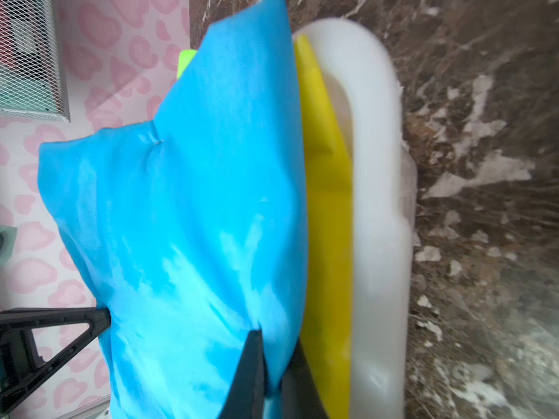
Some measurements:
1. does the camera sit more than 30cm from the spot at (535, 373)
Return a boolean.
False
2. What's the length of the vector from the spot at (535, 373) to the spot at (237, 230)? (Unit: centimetres) Answer in a sentence.
The spot at (237, 230) lies at a distance from the spot at (535, 373) of about 16.5cm.
3. Quick one: depth of the spot at (168, 81)? (Unit: centimetres) Answer in a sentence.
The distance between the camera and the spot at (168, 81) comes out to 53.0cm.
4. The spot at (237, 230) vs the spot at (441, 56), which is nearer the lens? Answer in a sentence.
In the depth comparison of the spot at (237, 230) and the spot at (441, 56), the closer one is the spot at (237, 230).
5. How much depth separates the spot at (433, 171) from the spot at (87, 18)? (Unit: centimetres) Answer in a sentence.
The depth offset of the spot at (87, 18) relative to the spot at (433, 171) is 27.9cm.
6. What's the depth to the spot at (232, 338)? (Unit: centimetres) Answer in a sentence.
The spot at (232, 338) sits 10.8cm from the camera.
7. Distance, the spot at (168, 81) to the spot at (87, 18)? (Unit: centimetres) Answer in a sentence.
The vector from the spot at (168, 81) to the spot at (87, 18) has a length of 16.4cm.
